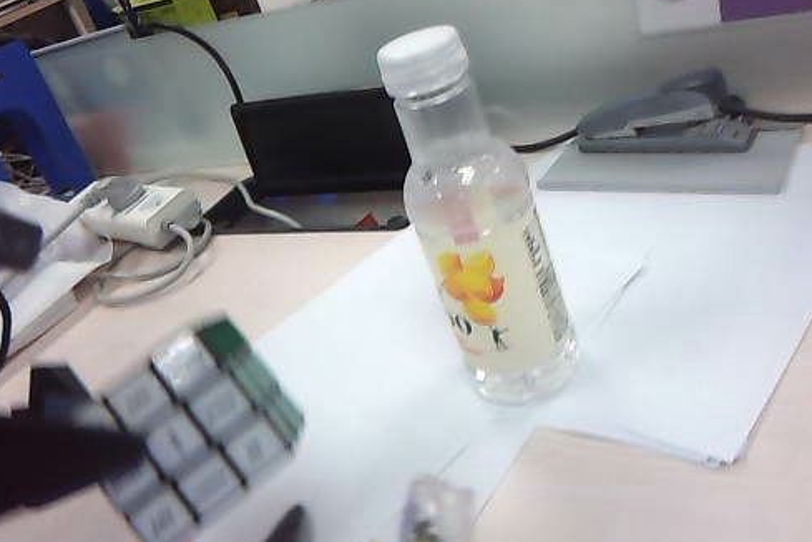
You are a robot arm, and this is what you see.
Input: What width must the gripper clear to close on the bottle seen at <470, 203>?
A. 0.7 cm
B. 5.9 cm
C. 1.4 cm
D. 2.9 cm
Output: B
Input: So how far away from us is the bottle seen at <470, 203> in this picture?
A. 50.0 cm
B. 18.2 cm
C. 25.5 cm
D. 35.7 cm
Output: D
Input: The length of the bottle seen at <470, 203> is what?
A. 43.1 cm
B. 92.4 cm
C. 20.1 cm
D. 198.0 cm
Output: C
